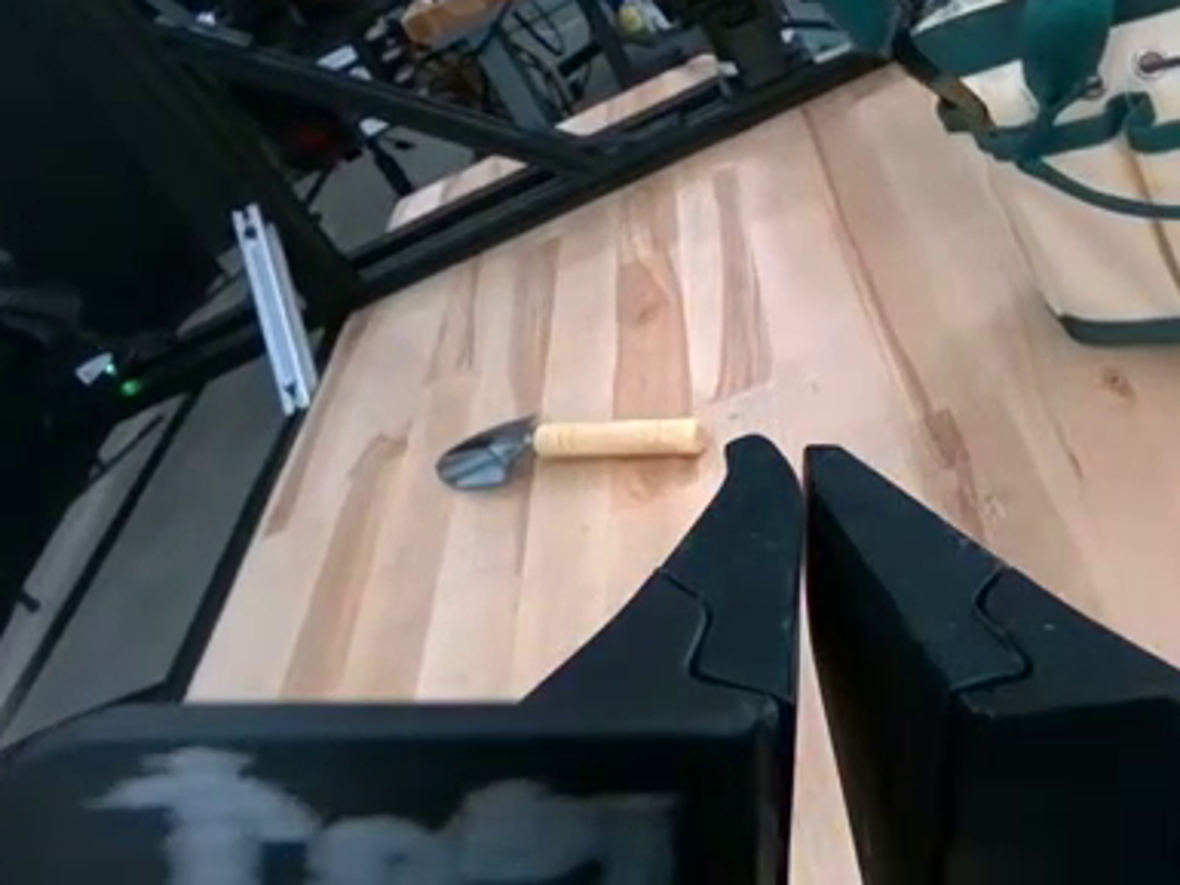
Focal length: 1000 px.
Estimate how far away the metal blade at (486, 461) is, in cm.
53.7
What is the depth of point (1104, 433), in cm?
35.3
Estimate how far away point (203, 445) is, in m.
2.780
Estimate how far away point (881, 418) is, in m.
0.412
